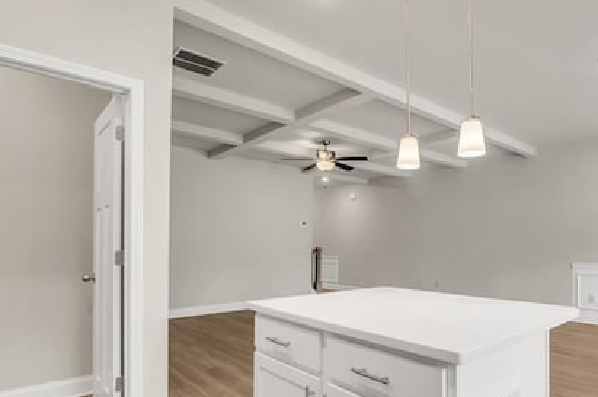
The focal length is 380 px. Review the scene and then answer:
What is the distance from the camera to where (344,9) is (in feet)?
8.67

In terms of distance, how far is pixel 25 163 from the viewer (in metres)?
3.16

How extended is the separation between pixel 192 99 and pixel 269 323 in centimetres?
322

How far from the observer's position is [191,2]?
2687 mm

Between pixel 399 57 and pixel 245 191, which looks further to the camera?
pixel 245 191

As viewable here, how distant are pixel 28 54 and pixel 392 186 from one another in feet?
22.8

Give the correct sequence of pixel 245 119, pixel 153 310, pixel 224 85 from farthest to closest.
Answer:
pixel 245 119
pixel 224 85
pixel 153 310

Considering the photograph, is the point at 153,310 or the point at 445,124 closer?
the point at 153,310

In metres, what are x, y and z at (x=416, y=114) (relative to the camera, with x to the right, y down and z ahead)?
(1.40, -0.97, 4.37)

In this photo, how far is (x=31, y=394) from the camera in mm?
2882

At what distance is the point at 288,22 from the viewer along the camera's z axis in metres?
2.86

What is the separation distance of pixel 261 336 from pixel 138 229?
1.03 meters

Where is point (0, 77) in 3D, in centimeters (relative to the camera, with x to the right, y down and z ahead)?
(-200, -80, 314)

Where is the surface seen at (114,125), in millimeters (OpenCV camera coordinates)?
(-1041, -402, 2504)

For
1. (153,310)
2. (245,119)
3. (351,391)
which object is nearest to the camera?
(351,391)

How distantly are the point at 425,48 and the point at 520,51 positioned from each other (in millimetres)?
758

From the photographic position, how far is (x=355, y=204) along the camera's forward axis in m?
9.07

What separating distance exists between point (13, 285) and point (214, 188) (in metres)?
3.84

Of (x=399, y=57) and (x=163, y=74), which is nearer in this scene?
(x=163, y=74)

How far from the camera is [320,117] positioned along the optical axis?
4.45m

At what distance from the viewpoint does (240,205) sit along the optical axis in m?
6.96

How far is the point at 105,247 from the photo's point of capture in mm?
2612

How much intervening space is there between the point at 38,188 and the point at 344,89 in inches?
106
